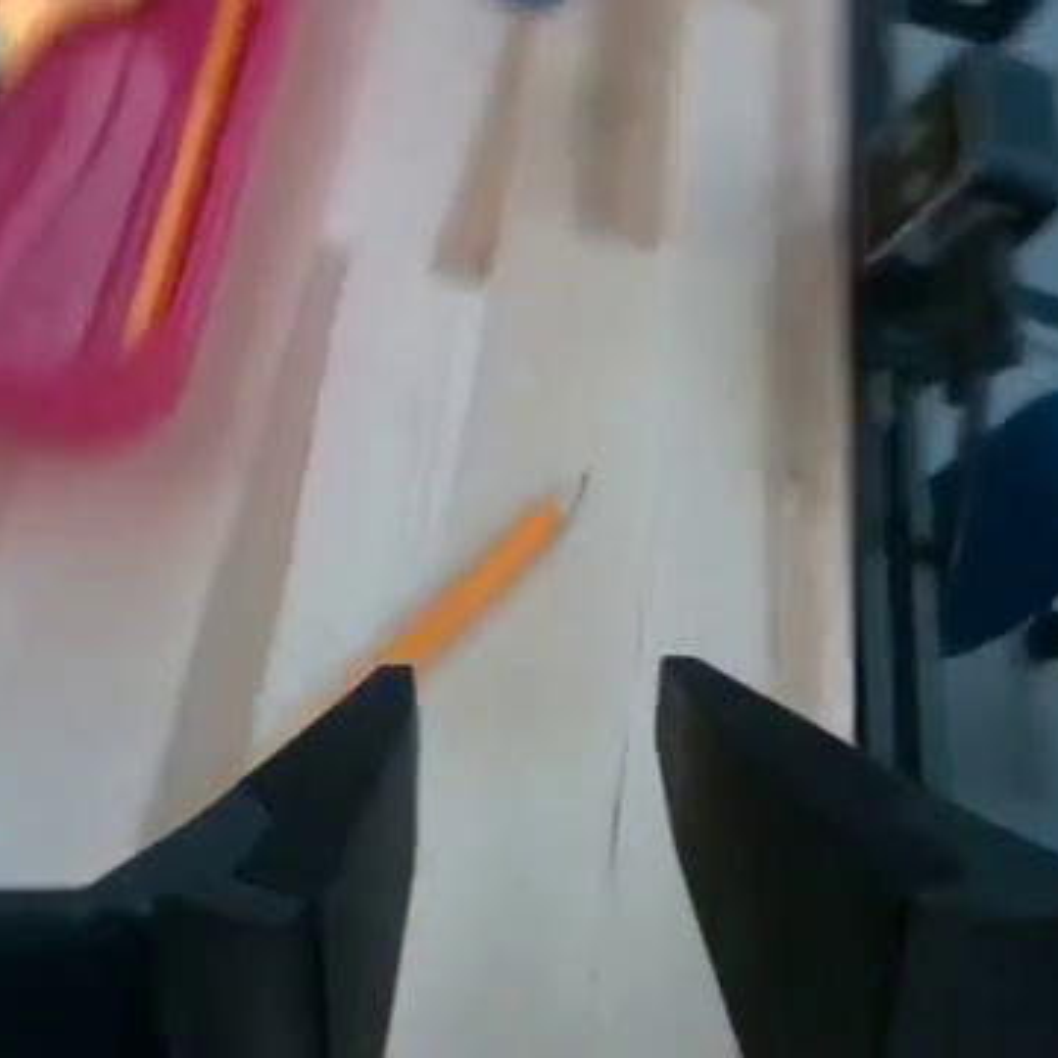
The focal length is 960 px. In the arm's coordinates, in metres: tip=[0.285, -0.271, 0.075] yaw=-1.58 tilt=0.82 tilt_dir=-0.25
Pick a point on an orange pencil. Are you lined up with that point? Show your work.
Orange pencil: at (471, 589)
Spot straight below the gripper: (397, 821)
Offset right in the picture ≈ 0.015 m
Offset up in the picture ≈ 0.047 m
Picture right, in the arm's axes = (cos(yaw), sin(yaw)) = (cos(-1.58), sin(-1.58)) = (-0.009, -1.000)
Picture up, in the arm's axes = (-sin(yaw), cos(yaw)) = (1.000, -0.009)
Move = offset right × picture right + offset up × picture up = 0.015 × (-0.009, -1.000) + 0.047 × (1.000, -0.009) = (0.047, -0.015) m
New position = tip + move = (0.285, -0.271) + (0.047, -0.015) = (0.332, -0.286) m
Length of the move = √(0.047² + (-0.015)²) = 0.049 m
Lined up (within 0.02 m)? 0.049 ≥ 0.02, so no
